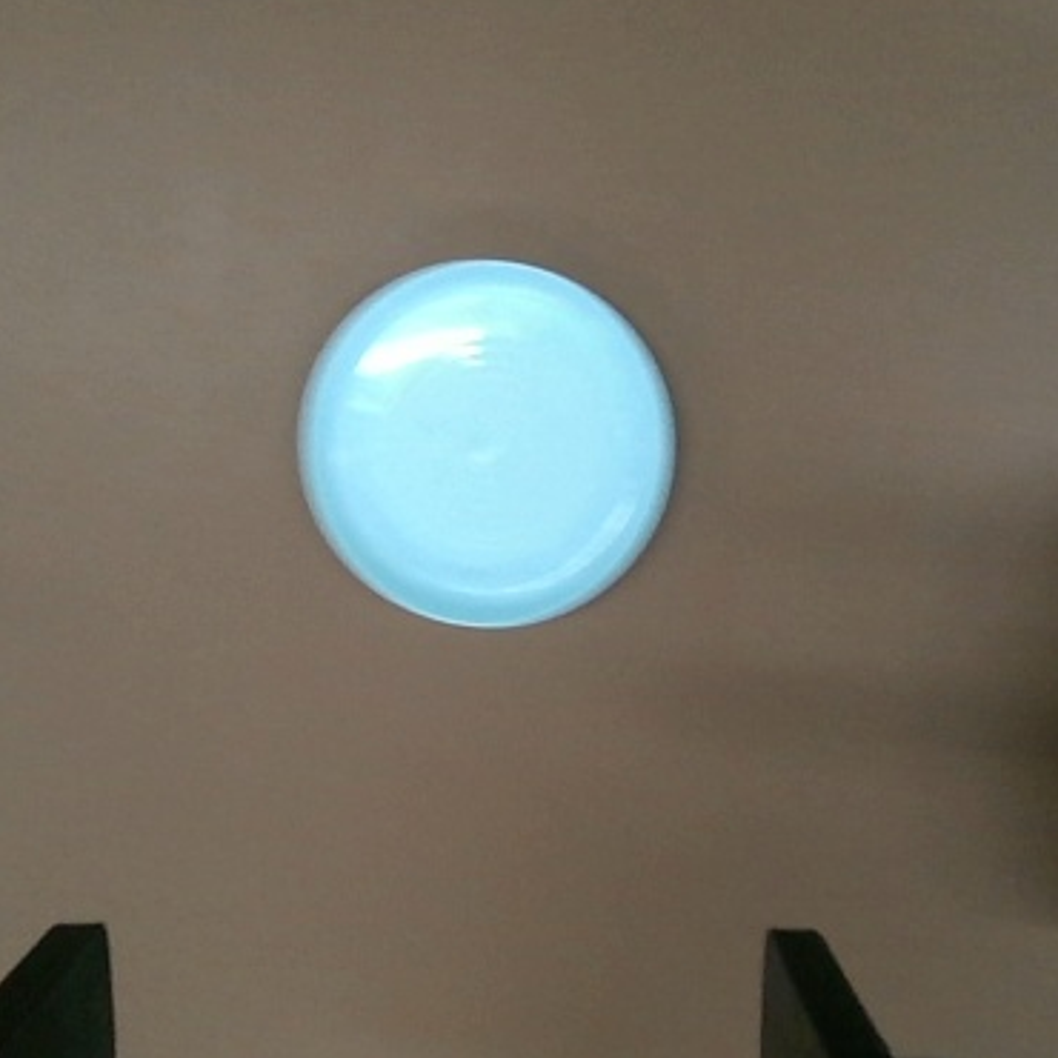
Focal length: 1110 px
The blue plate at (490,444) lies at roughly 57.7 cm from the camera.
The physical width of the blue plate at (490,444) comes out to 19.4 cm.
